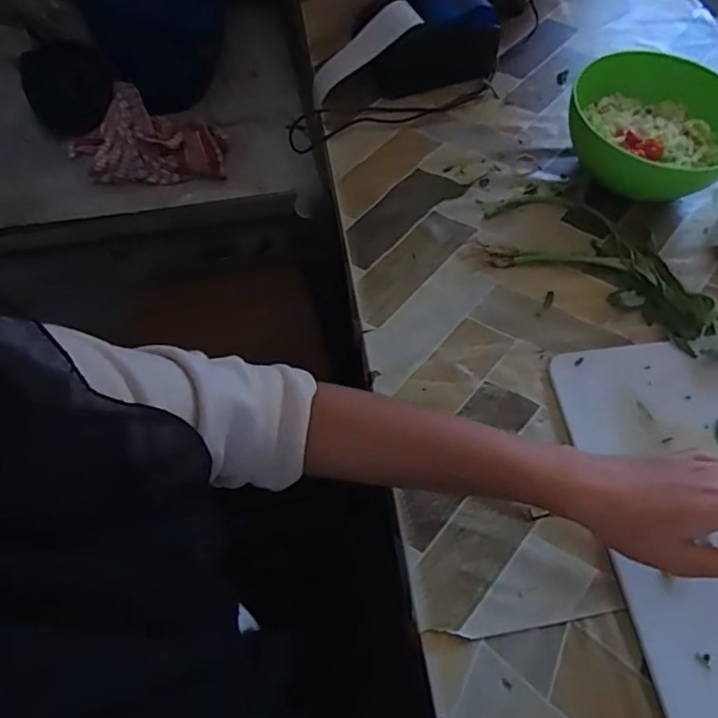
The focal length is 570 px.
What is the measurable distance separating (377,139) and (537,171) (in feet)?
0.625

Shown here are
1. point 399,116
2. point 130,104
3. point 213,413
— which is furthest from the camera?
point 130,104

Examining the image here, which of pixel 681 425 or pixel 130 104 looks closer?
pixel 681 425

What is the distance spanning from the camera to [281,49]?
3.307 feet

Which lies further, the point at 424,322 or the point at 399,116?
the point at 399,116

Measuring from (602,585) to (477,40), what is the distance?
2.007 feet

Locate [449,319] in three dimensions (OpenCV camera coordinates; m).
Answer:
(0.087, -0.038, 0.541)

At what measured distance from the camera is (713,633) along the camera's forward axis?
40.8cm

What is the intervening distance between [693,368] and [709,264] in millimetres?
136

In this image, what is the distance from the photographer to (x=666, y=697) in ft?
1.282

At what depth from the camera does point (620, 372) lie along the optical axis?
50.8 centimetres

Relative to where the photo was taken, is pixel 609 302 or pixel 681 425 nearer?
pixel 681 425

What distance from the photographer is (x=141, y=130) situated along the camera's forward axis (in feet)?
2.844

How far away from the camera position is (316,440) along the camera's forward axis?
15.05 inches

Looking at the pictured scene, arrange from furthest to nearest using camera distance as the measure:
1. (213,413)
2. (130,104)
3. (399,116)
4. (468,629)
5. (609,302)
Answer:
1. (130,104)
2. (399,116)
3. (609,302)
4. (468,629)
5. (213,413)

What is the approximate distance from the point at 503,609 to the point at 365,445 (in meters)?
0.169

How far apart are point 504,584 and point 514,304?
0.257m

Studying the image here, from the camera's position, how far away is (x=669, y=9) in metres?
0.797

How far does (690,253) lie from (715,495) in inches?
13.49

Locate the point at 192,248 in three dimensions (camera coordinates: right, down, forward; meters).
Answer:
(-0.262, -0.176, 0.910)

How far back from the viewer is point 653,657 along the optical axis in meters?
0.405

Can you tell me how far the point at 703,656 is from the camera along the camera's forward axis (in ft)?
1.316

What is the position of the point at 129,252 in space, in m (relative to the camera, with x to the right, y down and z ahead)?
(-0.355, -0.166, 0.902)
